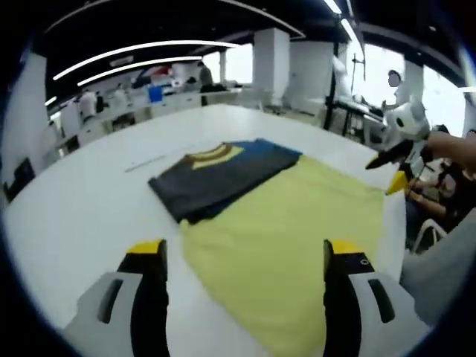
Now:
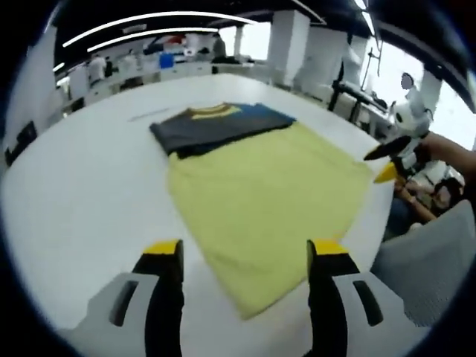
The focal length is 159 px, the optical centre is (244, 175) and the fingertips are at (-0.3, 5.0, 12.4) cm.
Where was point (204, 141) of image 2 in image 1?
[213, 201]
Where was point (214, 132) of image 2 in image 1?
[221, 186]
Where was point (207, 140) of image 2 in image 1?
[217, 198]
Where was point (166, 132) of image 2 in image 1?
[169, 190]
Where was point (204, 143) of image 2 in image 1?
[214, 203]
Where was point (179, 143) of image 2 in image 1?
[187, 206]
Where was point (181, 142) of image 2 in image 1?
[188, 205]
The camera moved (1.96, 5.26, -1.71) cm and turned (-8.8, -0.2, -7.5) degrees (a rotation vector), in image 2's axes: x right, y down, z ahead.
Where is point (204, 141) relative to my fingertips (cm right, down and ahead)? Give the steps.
Match in image 1: (213, 201)
Lens distortion: small
Corrected for the turn = (213, 201) rotated by (8.8, 0.2, 7.5) degrees = (212, 172)
Shift in y = 172 − 141 = 31 px
Pixels from centre = 172 − 175 = -3 px
Depth = (focal length × move down − pixels from centre × move ahead) ÷ shift = (159 × 5.26 − (-3) × (-1.71)) ÷ 31 = (836.34 − 5.13) ÷ 31 = 831.21 ÷ 31 = 26.8 cm
Right of the camera ≈ -7.0 cm
Down from the camera ≈ -5.8 cm
From the fingertips = (right, down, depth) − fingertips = (-7.0, -5.8, 26.8) − (-0.3, 5.0, 12.4) = (-6.7, -10.8, 14.4) cm
Is that point where the fingertips would close? no
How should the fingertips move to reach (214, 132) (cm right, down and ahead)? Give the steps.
Match in image 1: (221, 186)
Lens distortion: small
Corrected for the turn = (221, 186) rotated by (8.8, 0.2, 7.5) degrees = (222, 159)
Shift in y = 159 − 132 = 27 px
Pixels from centre = 159 − 175 = -16 px
Depth = (focal length × move down − pixels from centre × move ahead) ÷ shift = (159 × 5.26 − (-16) × (-1.71)) ÷ 27 = (836.34 − 27.36) ÷ 27 = 808.98 ÷ 27 = 30.0 cm
Right of the camera ≈ -5.8 cm
Down from the camera ≈ -8.3 cm
From the fingertips = (right, down, depth) − fingertips = (-5.8, -8.3, 30.0) − (-0.3, 5.0, 12.4) = (-5.5, -13.3, 17.6) cm
Is that point where the fingertips would close? no
